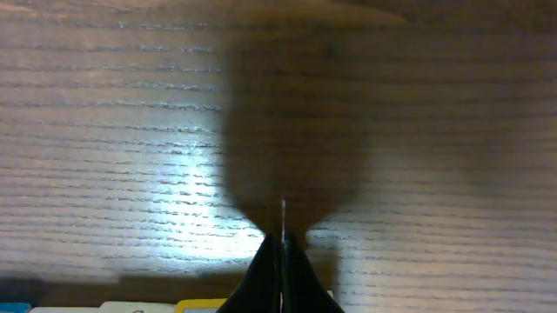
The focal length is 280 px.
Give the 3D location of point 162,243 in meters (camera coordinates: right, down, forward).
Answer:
(-0.041, 0.032, 0.102)

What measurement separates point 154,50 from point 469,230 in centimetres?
11.5

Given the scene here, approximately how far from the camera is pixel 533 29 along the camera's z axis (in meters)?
0.073

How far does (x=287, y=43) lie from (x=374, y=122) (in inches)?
1.34

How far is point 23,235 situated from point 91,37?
7.8 centimetres

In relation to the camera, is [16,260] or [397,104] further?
[16,260]

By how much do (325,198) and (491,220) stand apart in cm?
5.6

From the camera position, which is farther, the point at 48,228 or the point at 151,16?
the point at 48,228

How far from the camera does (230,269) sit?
104 millimetres

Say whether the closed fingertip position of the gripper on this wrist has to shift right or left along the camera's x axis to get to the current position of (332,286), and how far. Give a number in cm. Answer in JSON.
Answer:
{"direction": "right", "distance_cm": 2.1}

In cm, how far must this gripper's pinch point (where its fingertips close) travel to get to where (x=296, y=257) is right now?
2.1

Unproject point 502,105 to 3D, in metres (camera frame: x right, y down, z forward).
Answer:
(0.065, -0.014, 0.080)

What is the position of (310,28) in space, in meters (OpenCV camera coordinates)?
(0.009, -0.034, 0.075)

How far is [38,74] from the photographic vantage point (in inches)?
3.26

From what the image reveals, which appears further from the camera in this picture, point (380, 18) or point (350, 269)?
point (350, 269)

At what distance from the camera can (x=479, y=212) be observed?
92 mm

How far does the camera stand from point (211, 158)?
0.293 feet

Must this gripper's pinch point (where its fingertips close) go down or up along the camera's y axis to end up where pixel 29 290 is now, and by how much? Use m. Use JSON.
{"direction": "down", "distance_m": 0.020}

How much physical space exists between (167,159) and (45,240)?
6.0 cm

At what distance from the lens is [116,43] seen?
0.079 meters

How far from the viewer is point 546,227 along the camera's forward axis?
0.093 m

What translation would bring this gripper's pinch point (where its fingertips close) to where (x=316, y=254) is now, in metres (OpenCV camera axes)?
(0.015, 0.000, 0.005)

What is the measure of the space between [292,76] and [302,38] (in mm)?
10

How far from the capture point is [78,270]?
0.108 metres

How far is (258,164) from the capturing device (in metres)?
0.090
